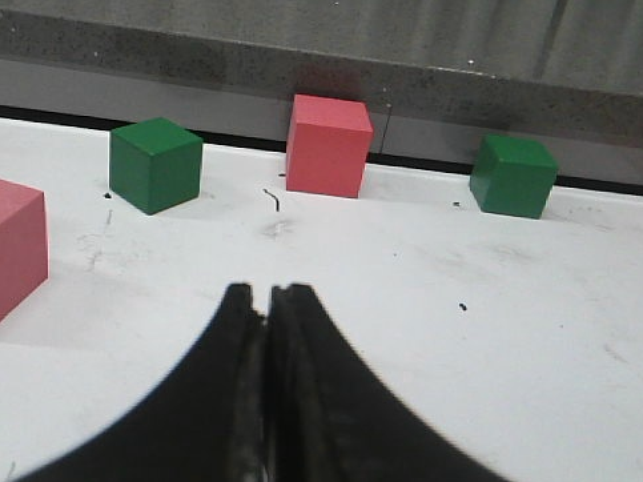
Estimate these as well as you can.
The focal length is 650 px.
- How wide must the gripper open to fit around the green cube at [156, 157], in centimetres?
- ~6.5 cm
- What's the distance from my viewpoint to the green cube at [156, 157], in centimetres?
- ~44.6 cm
